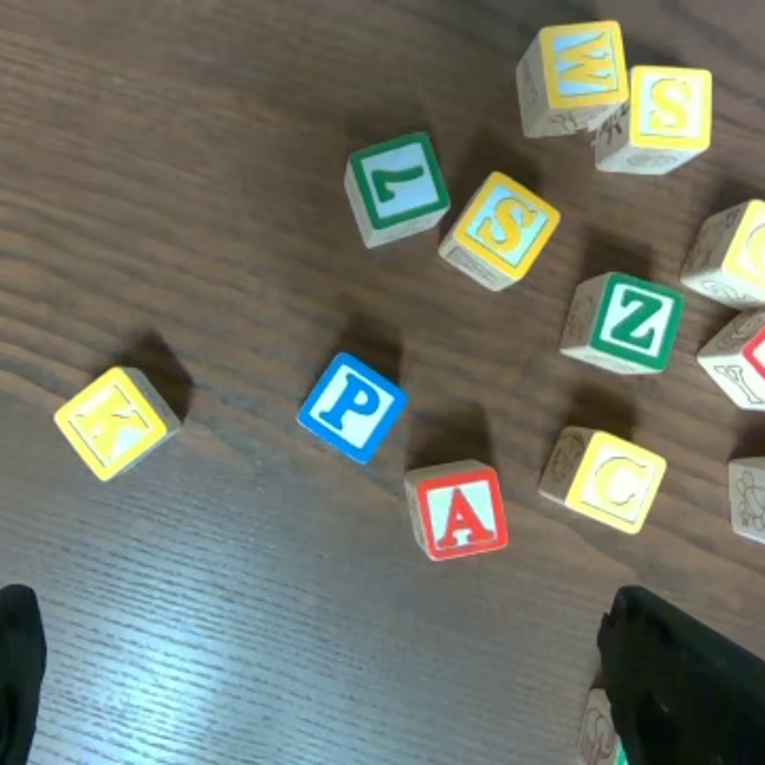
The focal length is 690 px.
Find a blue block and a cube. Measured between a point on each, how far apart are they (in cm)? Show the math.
Blue block: at (358, 402), depth ≈ 24.5 cm
Cube: at (498, 234), depth ≈ 24.8 cm
Gap in the image plane ≈ 7.9 cm
Depth gap = 24.8 − 24.5 = 0.3 cm
Distance = √(gap in the image plane² + depth gap²) = √(7.9² + 0.3²) = 7.9 cm
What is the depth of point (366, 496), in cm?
27.6
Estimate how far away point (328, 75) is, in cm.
27.8
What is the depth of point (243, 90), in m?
0.277
